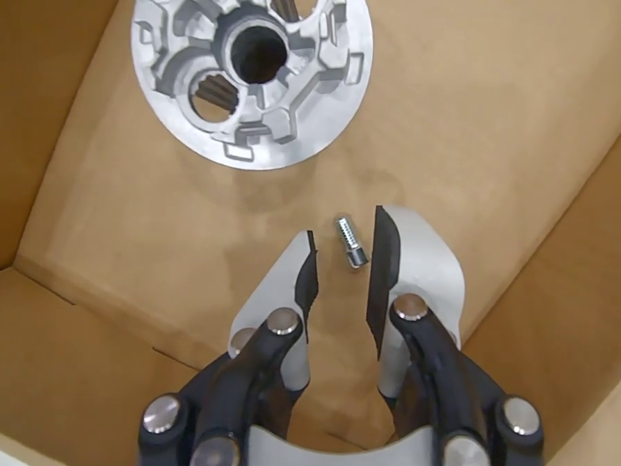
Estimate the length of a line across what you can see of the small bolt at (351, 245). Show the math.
Real size ≈ 2.3 cm
Endpoints: (339, 216), (361, 266)
Size in the image = √((361 − 339)² + (266 − 216)²) = 55 px
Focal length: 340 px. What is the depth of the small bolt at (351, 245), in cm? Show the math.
Distance from the camera = focal length × real size ÷ size in the image = 340 × 2.3 ÷ 55 = 14.2 cm
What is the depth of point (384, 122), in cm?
13.5
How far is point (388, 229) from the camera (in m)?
0.108
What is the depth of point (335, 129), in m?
0.084
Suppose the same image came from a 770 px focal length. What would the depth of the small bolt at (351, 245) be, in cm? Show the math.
Distance from the camera = focal length × real size ÷ size in the image = 770 × 2.3 ÷ 55 = 32.2 cm
